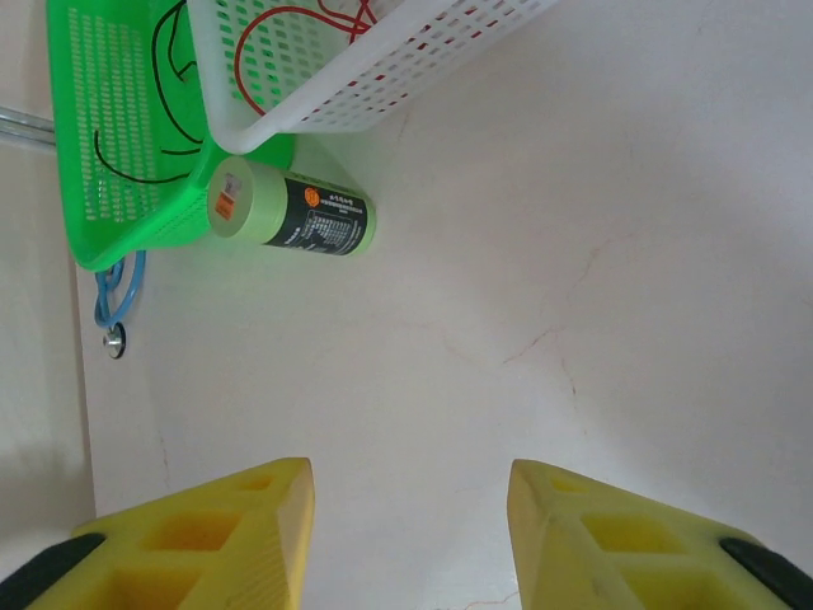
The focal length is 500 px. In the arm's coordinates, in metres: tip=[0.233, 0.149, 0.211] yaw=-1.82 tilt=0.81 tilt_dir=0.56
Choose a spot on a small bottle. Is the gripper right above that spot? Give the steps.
Small bottle: at (261, 203)
Going straight down, the gripper lands at: (646, 390)
Gap right in the picture ≈ -0.181 m
Gap up in the picture ≈ 0.102 m
Picture right, in the arm's axes = (cos(yaw), sin(yaw)) = (cos(-1.82), sin(-1.82)) = (-0.247, -0.969)
Picture up, in the arm's axes = (-sin(yaw), cos(yaw)) = (0.969, -0.247)
Move = gap right · picture right + gap up · picture up = -0.181 · (-0.247, -0.969) + 0.102 · (0.969, -0.247) = (0.144, 0.150) m
New position = tip + move = (0.233, 0.149) + (0.144, 0.150) = (0.377, 0.299) m
Length of the move = √(0.144² + 0.150²) = 0.208 m
Lined up (within 0.02 m)? 0.208 ≥ 0.02, so no
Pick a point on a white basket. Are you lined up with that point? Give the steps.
White basket: at (314, 81)
Going straight down, the gripper lands at: (646, 390)
Gap right in the picture ≈ -0.134 m
Gap up in the picture ≈ 0.158 m
Picture right, in the arm's axes = (cos(yaw), sin(yaw)) = (cos(-1.82), sin(-1.82)) = (-0.247, -0.969)
Picture up, in the arm's axes = (-sin(yaw), cos(yaw)) = (0.969, -0.247)
Move = gap right · picture right + gap up · picture up = -0.134 · (-0.247, -0.969) + 0.158 · (0.969, -0.247) = (0.186, 0.091) m
New position = tip + move = (0.233, 0.149) + (0.186, 0.091) = (0.419, 0.240) m
Length of the move = √(0.186² + 0.091²) = 0.207 m
Lined up (within 0.02 m)? 0.207 ≥ 0.02, so no
